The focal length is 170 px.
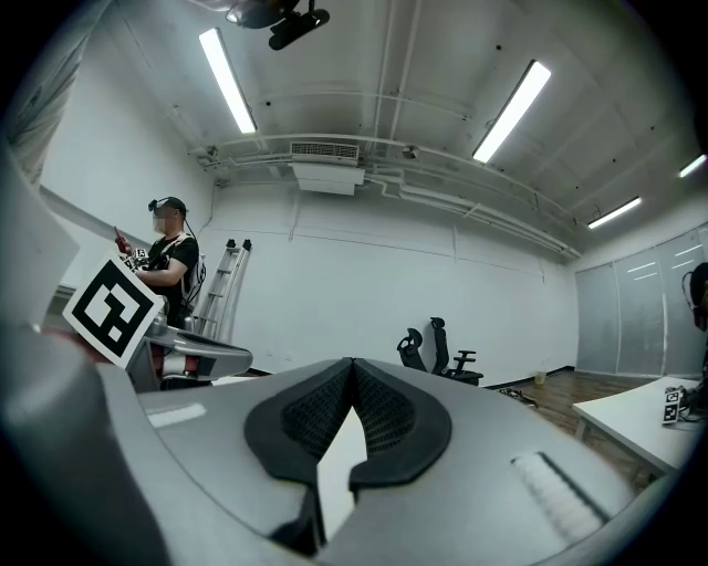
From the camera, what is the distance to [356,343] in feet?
6.928

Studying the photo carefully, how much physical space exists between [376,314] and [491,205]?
2.868m

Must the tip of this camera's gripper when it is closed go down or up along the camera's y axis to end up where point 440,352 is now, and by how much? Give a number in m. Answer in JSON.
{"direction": "down", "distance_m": 0.870}

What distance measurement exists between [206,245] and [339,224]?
93.87 inches

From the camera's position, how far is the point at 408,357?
0.969m

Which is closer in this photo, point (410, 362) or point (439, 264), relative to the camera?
point (410, 362)

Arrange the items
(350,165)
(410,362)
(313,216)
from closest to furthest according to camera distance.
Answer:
(410,362) < (350,165) < (313,216)

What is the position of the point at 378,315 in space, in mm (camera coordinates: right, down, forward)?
(341, 466, 2202)

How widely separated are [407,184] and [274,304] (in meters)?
2.587

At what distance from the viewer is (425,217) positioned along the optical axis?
2.582 metres

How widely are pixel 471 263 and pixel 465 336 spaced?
1184 mm

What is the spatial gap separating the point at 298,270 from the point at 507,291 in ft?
11.494

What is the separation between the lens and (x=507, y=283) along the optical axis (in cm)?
236.0

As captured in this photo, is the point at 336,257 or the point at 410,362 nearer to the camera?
the point at 410,362

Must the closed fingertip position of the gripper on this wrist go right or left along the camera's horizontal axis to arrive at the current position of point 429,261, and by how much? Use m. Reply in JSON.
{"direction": "right", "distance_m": 1.167}

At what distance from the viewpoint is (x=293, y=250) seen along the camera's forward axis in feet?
7.789

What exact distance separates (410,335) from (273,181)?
10.345ft

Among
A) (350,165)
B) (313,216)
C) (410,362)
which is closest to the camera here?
(410,362)

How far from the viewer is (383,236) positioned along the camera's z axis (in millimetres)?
2475

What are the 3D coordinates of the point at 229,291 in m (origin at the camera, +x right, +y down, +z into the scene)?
(-1.790, 0.149, 2.093)

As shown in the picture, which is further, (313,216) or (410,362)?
(313,216)

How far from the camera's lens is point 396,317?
2200 mm

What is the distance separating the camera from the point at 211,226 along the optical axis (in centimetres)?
245.2

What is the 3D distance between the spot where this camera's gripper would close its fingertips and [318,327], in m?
2.158

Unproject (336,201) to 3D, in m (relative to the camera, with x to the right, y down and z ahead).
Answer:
(-0.274, -1.307, 2.592)

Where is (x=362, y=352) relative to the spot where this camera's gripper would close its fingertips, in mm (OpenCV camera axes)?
(122, 880, 1981)

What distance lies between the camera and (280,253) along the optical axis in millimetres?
2357
